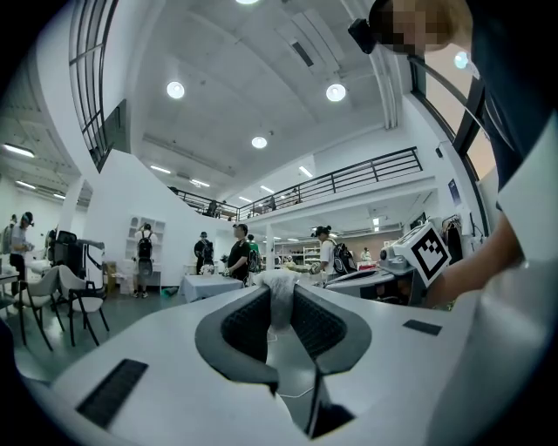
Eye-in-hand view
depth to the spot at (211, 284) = 1.6 meters
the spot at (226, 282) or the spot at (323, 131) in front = the spot at (226, 282)
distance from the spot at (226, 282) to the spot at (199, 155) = 7.8 meters
